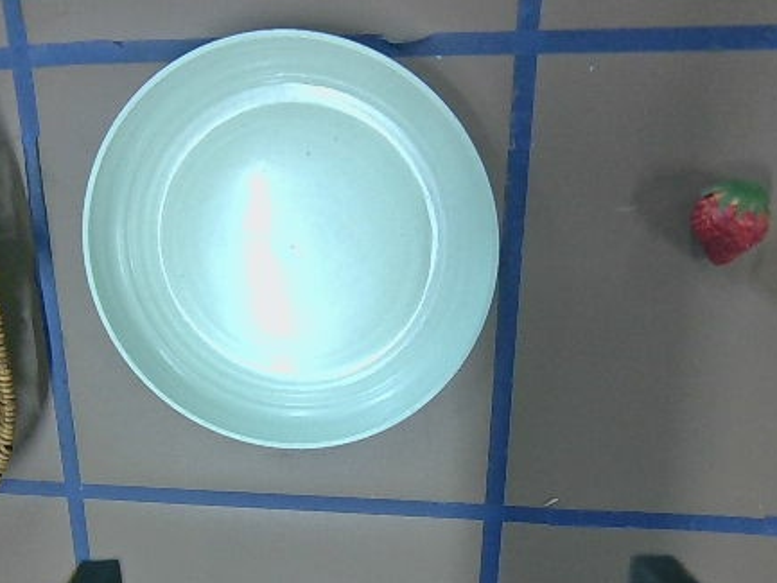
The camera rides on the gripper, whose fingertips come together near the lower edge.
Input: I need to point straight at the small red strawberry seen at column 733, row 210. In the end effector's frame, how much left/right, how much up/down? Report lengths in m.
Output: 0.162 meters right, 0.064 meters up.
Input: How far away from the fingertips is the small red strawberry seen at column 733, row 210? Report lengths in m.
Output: 0.280 meters.
